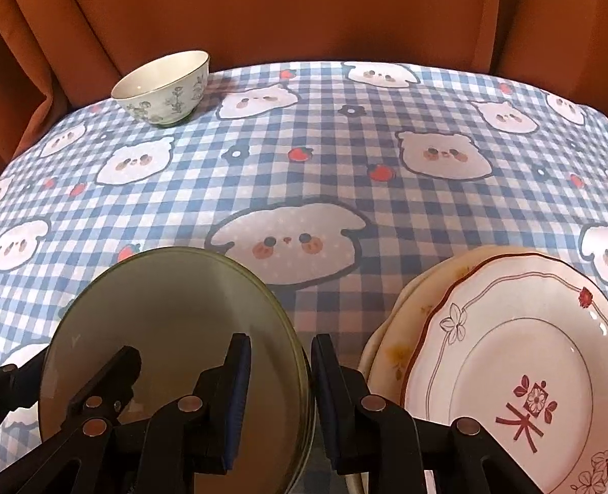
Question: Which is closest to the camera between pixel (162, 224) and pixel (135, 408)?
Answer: pixel (135, 408)

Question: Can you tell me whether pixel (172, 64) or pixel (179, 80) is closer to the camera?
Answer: pixel (179, 80)

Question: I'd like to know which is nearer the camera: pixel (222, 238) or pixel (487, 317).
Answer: pixel (487, 317)

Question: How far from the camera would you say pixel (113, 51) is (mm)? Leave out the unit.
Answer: 372

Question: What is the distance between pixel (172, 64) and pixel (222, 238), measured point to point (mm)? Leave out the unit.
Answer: 286

